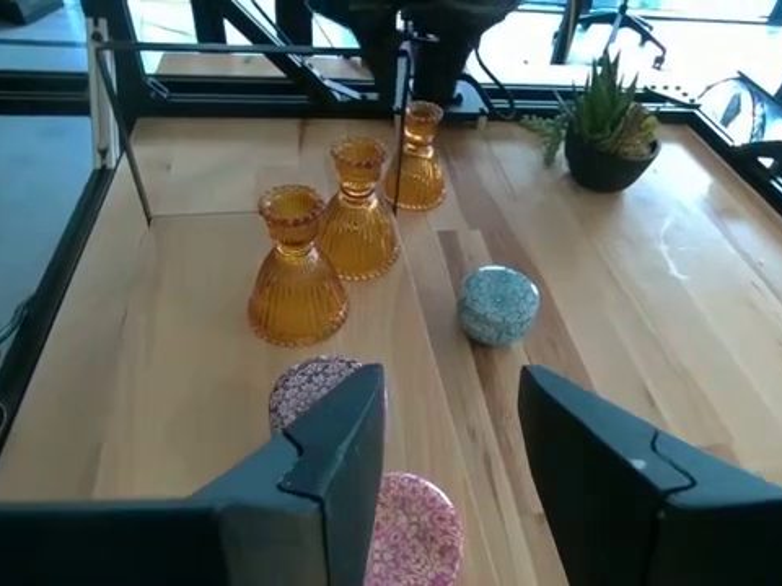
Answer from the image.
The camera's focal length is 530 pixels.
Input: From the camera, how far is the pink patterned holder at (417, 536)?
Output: 23.2 cm from the camera.
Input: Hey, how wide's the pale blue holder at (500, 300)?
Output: Something like 5.8 cm.
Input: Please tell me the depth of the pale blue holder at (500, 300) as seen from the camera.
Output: About 40.3 cm from the camera.
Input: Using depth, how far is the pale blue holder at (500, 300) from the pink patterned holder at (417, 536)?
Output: About 21.0 cm apart.
